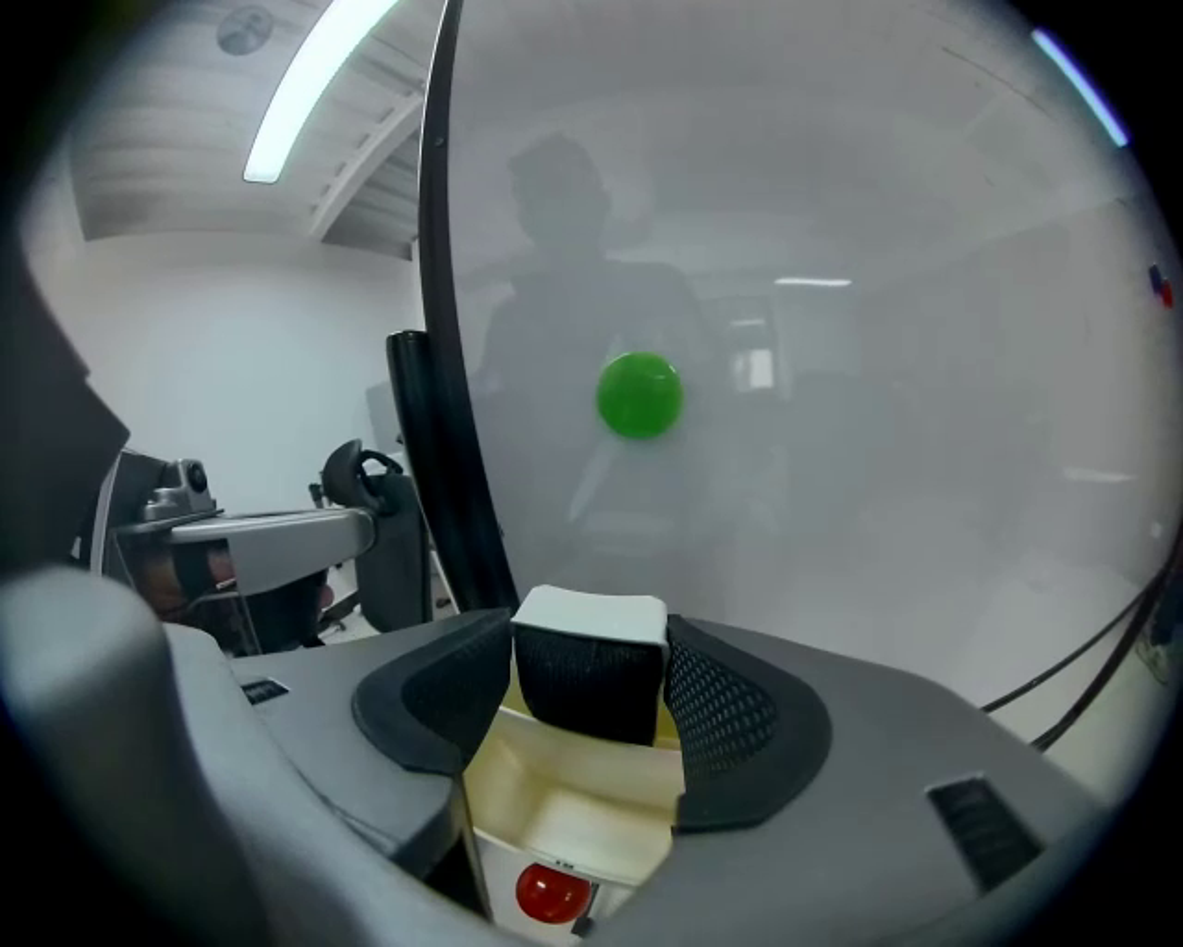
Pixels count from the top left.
Looking at the picture, what's the actual width of the green round magnet?
Options: 0.049 metres | 0.013 metres | 0.020 metres | 0.031 metres
0.031 metres
Camera-to-eraser range?
Options: 0.037 metres | 0.080 metres
0.080 metres
How far does the camera sit from the green round magnet?
Options: 0.049 metres | 0.099 metres | 0.024 metres
0.099 metres
